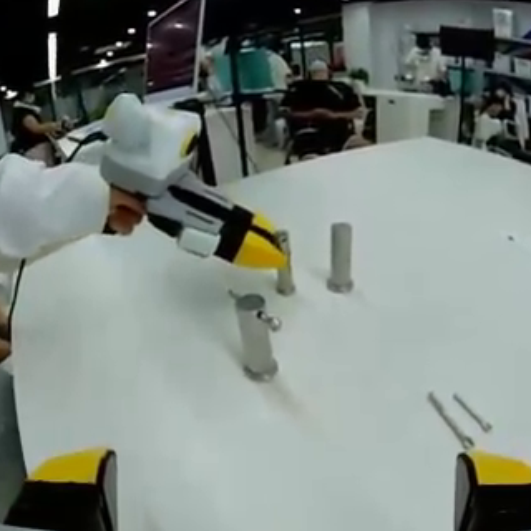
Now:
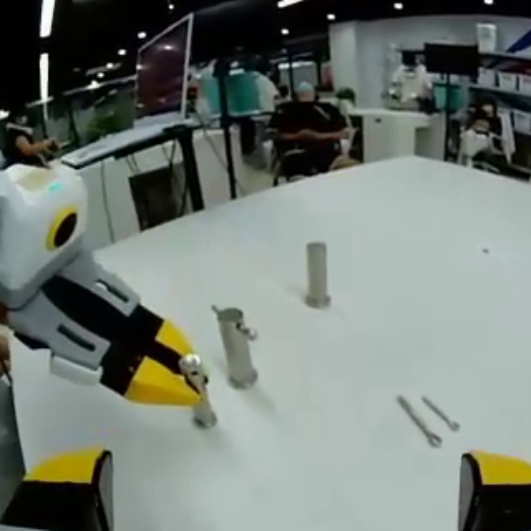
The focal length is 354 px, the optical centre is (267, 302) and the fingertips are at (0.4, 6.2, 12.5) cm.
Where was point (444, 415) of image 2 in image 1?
[476, 416]
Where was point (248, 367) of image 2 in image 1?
[268, 359]
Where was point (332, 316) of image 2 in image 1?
[355, 301]
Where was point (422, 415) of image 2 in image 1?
[453, 415]
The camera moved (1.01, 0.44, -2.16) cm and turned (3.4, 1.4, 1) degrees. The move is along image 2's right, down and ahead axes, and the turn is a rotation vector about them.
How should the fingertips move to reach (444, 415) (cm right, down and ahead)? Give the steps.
In image 1: (476, 416)
Lens distortion: too large to triangulate
Depth: about 22.6 cm
Right of the camera: about 12.9 cm
Down from the camera: about 8.3 cm
Offset = (right, down, depth) - fingertips = (12.9, 8.3, 22.6) - (0.4, 6.2, 12.5) = (12.5, 2.1, 10.1) cm
Between the fingers? no
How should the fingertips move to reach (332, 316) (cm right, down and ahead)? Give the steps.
In image 1: (355, 301)
Lens distortion: too large to triangulate
Depth: about 34.6 cm
Right of the camera = (x - centre x) * depth / focal length = (332 - 267) * 34.6 / 354 = 6.4 cm
Down from the camera = (y - centre y) * depth / focal length = (316 - 302) * 34.6 / 354 = 1.4 cm
Offset = (right, down, depth) - fingertips = (6.4, 1.4, 34.6) - (0.4, 6.2, 12.5) = (6.0, -4.8, 22.1) cm
Between the fingers? no
